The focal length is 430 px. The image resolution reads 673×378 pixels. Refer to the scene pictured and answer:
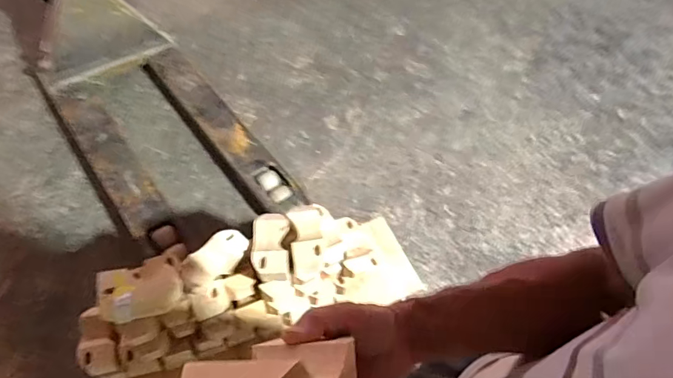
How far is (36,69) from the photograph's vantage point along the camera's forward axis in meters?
1.571

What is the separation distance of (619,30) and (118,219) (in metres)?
2.234

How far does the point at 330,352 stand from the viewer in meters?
0.295

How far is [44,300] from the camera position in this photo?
124.5 centimetres

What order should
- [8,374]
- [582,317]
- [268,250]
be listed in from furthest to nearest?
[8,374]
[268,250]
[582,317]

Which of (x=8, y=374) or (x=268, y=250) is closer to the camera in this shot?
(x=268, y=250)

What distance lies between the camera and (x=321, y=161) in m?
1.583

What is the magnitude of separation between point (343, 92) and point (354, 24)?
0.361 metres

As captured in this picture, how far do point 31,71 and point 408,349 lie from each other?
1.842 metres

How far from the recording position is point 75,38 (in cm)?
151.9

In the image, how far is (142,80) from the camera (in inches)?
66.44

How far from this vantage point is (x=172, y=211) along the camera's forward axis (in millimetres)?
1364

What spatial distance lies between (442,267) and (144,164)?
1079 mm

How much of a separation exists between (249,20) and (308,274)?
4.886 ft

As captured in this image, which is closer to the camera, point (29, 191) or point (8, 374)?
point (8, 374)

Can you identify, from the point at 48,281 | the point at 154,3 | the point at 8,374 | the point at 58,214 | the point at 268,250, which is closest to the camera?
the point at 268,250

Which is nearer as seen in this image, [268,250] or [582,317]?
[582,317]

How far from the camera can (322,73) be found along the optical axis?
176.0 centimetres

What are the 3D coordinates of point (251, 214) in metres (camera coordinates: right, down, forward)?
(-0.289, 0.085, 1.444)

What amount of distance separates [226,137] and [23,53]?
0.921m

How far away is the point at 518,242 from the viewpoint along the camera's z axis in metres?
1.482

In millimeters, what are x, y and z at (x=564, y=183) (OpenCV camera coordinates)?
(856, -19, 1595)

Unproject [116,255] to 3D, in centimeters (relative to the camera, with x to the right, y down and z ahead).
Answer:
(-68.6, 20.7, 132.7)
